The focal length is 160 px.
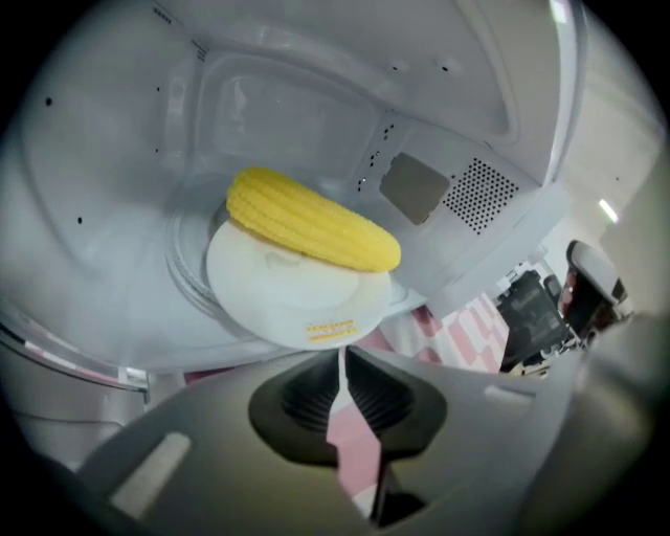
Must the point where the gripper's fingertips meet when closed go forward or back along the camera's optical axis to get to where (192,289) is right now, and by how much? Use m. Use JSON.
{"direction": "back", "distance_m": 0.029}

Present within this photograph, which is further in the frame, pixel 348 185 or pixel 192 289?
pixel 348 185

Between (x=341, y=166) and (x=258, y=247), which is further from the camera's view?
(x=341, y=166)

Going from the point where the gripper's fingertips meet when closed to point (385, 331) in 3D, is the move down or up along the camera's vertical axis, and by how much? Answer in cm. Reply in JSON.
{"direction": "down", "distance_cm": 2.6}

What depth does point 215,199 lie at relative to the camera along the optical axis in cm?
14.5

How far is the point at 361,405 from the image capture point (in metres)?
0.081

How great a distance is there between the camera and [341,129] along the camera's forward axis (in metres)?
0.217

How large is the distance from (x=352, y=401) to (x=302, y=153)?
0.345m

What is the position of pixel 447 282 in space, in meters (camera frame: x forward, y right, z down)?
(0.173, 0.137, 0.018)

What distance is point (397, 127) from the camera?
195 millimetres

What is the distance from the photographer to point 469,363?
195mm

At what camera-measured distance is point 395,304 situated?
16.5 centimetres

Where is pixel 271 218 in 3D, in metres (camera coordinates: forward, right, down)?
(0.108, -0.048, -0.037)

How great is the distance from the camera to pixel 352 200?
28.9 centimetres

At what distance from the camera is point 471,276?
0.167m

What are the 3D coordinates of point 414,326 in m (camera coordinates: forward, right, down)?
(0.206, 0.110, 0.084)

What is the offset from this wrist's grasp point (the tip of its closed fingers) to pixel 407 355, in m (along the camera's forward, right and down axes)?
(0.062, 0.079, 0.055)

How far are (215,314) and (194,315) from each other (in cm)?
1.4

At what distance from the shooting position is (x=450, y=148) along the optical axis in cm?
13.8

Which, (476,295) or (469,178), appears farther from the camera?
(476,295)

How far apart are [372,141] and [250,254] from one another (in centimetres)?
28.7

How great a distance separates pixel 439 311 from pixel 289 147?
0.350 metres

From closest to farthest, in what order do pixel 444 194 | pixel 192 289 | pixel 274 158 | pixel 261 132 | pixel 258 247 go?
pixel 192 289 → pixel 258 247 → pixel 444 194 → pixel 261 132 → pixel 274 158

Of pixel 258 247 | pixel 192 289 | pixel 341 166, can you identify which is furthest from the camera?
pixel 341 166

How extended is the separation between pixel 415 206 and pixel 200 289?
241 mm

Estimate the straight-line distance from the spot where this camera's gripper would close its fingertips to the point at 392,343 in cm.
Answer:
9.6

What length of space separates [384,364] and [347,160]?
322mm
